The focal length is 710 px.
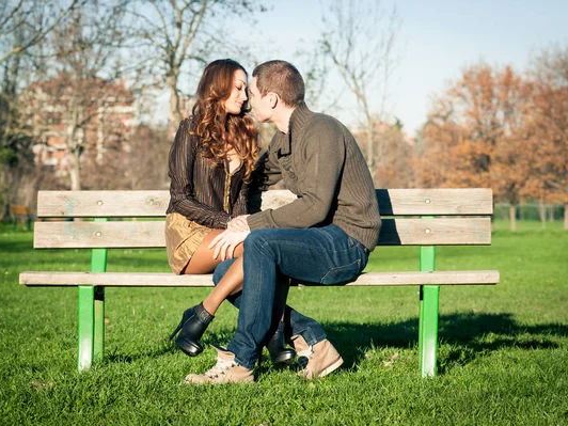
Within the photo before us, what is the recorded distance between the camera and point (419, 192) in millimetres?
4553

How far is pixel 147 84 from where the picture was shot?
2275 cm

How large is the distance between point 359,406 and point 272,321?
2.15 feet

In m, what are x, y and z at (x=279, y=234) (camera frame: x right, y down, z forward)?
(-0.03, 0.11, 3.69)

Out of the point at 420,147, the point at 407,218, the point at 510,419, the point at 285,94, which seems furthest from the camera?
the point at 420,147

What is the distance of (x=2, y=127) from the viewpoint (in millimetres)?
31072

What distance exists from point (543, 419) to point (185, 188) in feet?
7.49

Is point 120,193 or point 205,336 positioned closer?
point 120,193

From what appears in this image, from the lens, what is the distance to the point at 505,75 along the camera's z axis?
1845 inches

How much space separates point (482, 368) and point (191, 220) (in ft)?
6.60

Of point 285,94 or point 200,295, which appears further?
point 200,295

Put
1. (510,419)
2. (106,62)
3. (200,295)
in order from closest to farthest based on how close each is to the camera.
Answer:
1. (510,419)
2. (200,295)
3. (106,62)

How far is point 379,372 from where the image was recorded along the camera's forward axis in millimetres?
4197

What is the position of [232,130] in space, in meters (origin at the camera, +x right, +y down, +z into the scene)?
(-0.32, -0.50, 4.30)

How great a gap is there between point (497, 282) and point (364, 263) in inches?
29.7

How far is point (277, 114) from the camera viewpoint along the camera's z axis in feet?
13.0

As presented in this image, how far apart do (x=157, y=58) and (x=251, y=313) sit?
19.0 metres

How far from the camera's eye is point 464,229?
177 inches

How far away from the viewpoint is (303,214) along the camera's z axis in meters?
3.75

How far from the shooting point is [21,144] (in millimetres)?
41547

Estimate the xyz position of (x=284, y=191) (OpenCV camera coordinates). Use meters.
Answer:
(0.00, -0.14, 4.65)

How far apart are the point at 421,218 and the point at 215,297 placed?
1.51 metres

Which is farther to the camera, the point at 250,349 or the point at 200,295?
the point at 200,295
